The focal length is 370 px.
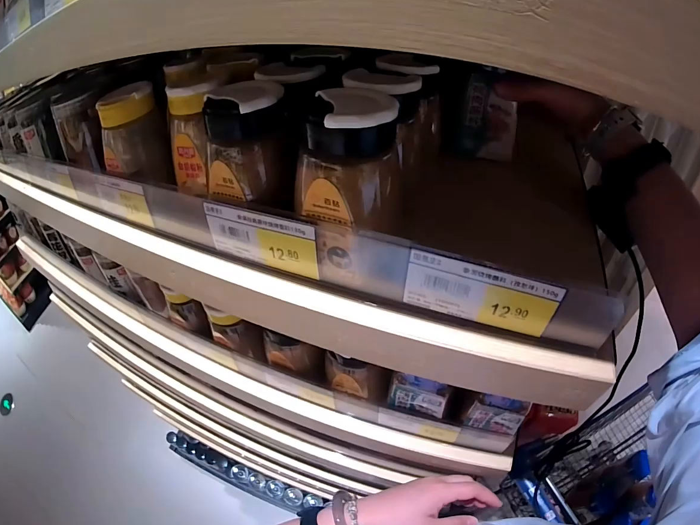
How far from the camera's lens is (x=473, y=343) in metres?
0.181

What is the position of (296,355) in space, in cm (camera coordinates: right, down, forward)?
(-5.3, 9.0, 35.0)

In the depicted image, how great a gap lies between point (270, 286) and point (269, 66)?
0.511 feet

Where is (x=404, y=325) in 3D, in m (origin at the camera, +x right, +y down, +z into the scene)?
(0.028, 0.034, 0.192)

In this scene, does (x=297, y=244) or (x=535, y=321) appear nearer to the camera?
(x=535, y=321)

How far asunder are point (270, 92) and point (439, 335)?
15.8 centimetres

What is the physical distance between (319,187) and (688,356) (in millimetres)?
256

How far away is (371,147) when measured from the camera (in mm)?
171

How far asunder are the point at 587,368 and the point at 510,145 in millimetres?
216

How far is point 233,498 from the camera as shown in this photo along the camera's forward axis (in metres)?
1.123

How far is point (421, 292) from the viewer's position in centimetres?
18.7

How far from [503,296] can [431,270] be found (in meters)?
0.039

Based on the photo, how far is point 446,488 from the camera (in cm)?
28.9

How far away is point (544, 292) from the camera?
15.7 centimetres

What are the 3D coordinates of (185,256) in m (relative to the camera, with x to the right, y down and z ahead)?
(-0.113, -0.003, 0.235)

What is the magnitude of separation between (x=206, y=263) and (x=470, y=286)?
0.164m

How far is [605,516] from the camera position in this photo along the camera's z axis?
1.353 feet

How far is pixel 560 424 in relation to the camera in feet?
2.614

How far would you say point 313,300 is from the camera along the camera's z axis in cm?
20.6
